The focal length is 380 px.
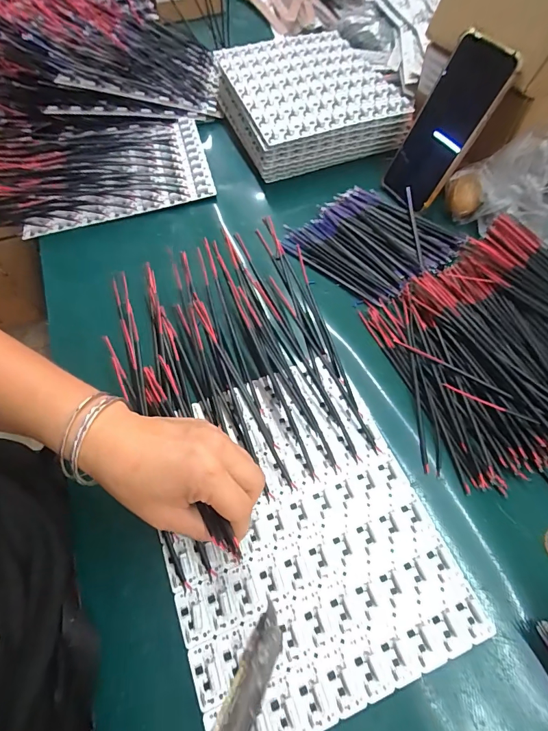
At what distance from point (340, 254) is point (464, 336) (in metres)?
0.16

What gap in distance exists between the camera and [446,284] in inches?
15.08

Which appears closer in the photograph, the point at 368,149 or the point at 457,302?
the point at 457,302

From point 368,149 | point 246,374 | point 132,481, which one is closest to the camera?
point 132,481

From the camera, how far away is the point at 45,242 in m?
0.47

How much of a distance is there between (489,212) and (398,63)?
0.31 m

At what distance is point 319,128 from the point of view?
47.1 cm

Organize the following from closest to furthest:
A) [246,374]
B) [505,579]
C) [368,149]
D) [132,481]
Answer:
[132,481] → [505,579] → [246,374] → [368,149]

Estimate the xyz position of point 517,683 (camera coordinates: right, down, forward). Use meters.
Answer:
(0.154, 0.201, 0.242)

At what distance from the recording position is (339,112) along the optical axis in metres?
0.48

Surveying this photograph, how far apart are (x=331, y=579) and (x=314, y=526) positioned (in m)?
0.04

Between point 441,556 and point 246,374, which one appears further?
point 246,374

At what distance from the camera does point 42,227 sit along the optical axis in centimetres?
46.7

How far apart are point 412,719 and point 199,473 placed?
0.661 ft

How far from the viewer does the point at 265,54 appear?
1.823 ft

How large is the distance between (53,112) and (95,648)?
68.6cm

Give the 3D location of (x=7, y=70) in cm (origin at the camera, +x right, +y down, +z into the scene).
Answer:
(-39.0, -43.1, 56.1)

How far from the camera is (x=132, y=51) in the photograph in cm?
56.8

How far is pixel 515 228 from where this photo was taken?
0.36 metres

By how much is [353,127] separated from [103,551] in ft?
1.72

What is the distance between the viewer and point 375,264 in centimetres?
42.1

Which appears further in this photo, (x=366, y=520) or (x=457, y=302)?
(x=457, y=302)

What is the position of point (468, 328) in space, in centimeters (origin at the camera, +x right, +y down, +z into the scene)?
(18.2, -3.5, 35.8)
